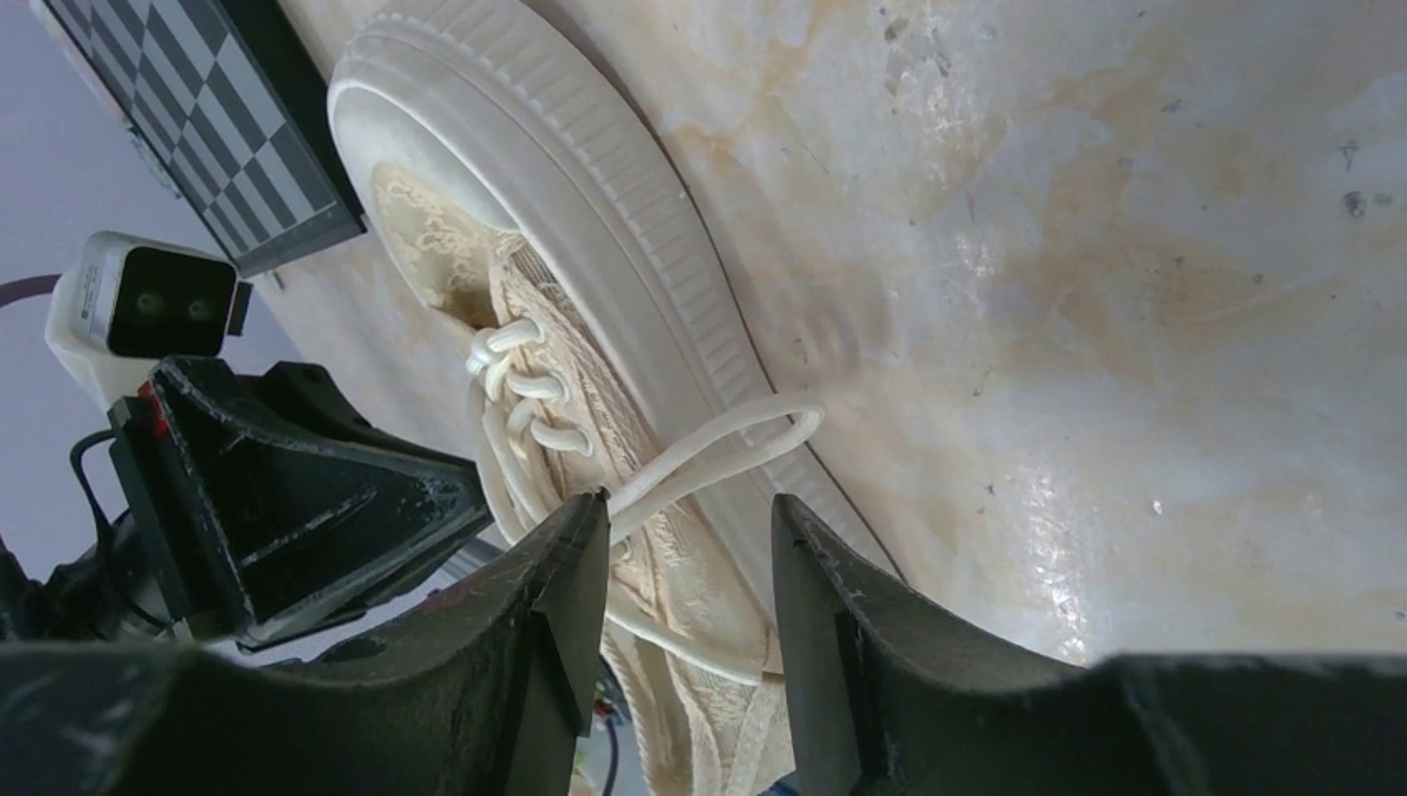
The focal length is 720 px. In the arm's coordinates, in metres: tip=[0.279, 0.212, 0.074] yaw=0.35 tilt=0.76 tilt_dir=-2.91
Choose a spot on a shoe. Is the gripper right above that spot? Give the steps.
Shoe: at (530, 208)
Where the gripper would land: (850, 361)
Offset right in the image ≈ -0.064 m
Offset up in the image ≈ 0.036 m
Image right, in the arm's axes = (cos(yaw), sin(yaw)) = (cos(0.35), sin(0.35)) = (0.939, 0.343)
Image up, in the arm's axes = (-sin(yaw), cos(yaw)) = (-0.343, 0.939)
Move = offset right * image right + offset up * image up = -0.064 * (0.939, 0.343) + 0.036 * (-0.343, 0.939) = (-0.072, 0.012) m
Goal = tip + move = (0.279, 0.212) + (-0.072, 0.012) = (0.207, 0.224) m
Length of the move = sqrt((-0.072)^2 + 0.012^2) = 0.073 m
Lined up (within 0.02 m)? 0.073 >= 0.02, so no
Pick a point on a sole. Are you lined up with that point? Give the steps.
Sole: at (457, 67)
Where the gripper would land: (850, 361)
Offset right in the image ≈ -0.091 m
Offset up in the image ≈ 0.059 m
Image right, in the arm's axes = (cos(yaw), sin(yaw)) = (cos(0.35), sin(0.35)) = (0.939, 0.343)
Image up, in the arm's axes = (-sin(yaw), cos(yaw)) = (-0.343, 0.939)
Move = offset right * image right + offset up * image up = -0.091 * (0.939, 0.343) + 0.059 * (-0.343, 0.939) = (-0.106, 0.024) m
Goal = tip + move = (0.279, 0.212) + (-0.106, 0.024) = (0.173, 0.236) m
Length of the move = sqrt((-0.106)^2 + 0.024^2) = 0.109 m
Lined up (within 0.02 m)? 0.109 >= 0.02, so no
